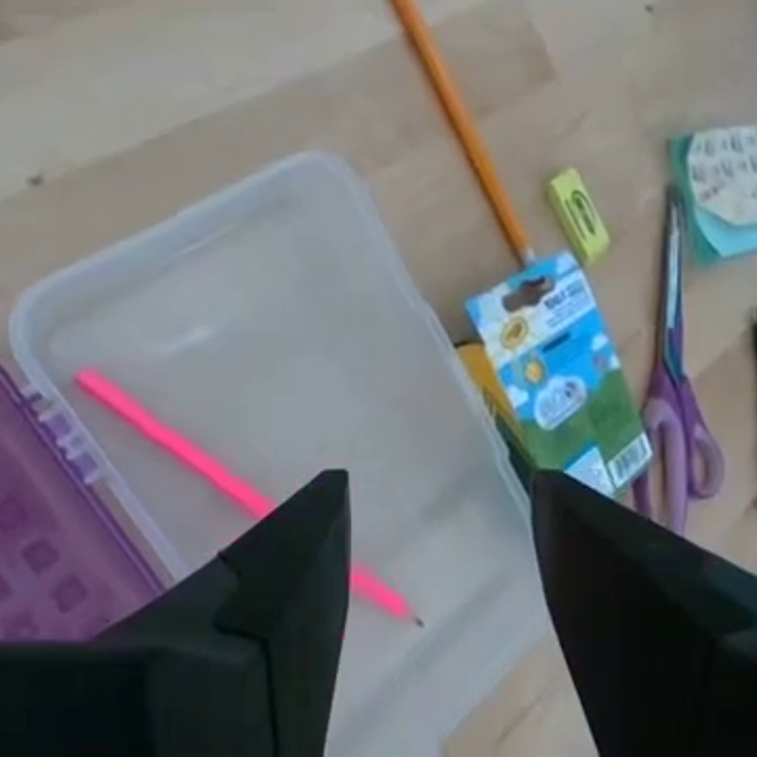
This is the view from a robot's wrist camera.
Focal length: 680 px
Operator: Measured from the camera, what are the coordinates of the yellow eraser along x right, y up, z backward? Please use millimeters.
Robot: [94, 98, -344]
